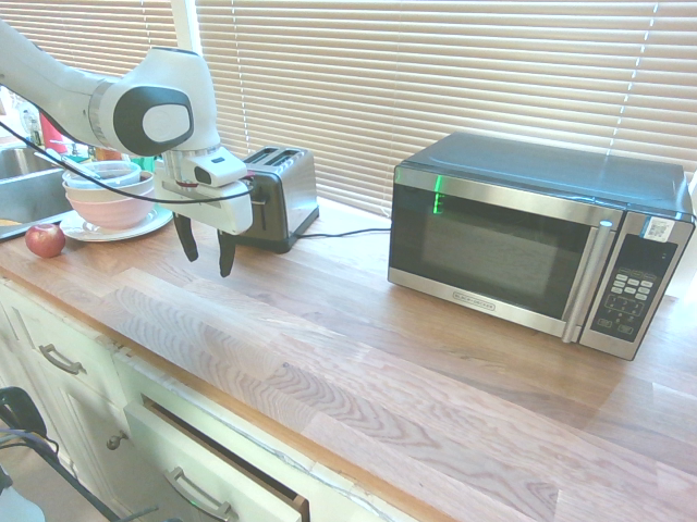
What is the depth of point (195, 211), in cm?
68.8
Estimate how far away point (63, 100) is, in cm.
54.2
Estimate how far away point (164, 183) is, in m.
0.708
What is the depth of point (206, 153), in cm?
62.8
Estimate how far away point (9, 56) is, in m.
0.478
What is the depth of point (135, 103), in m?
0.508
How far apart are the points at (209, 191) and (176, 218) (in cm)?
14.2
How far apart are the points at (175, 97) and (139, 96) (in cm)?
4.6
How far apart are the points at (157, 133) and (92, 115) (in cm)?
7.7
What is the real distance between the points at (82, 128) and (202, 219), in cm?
20.2
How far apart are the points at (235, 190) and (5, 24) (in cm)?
30.6
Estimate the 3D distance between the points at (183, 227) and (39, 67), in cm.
29.7
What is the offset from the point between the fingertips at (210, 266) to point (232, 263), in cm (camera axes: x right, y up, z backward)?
4.7, 0.6, 3.0
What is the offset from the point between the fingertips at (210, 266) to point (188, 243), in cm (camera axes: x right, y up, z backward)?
-3.6, 4.2, 0.6
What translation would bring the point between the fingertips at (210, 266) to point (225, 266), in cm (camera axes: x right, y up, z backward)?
3.9, 0.1, 4.1
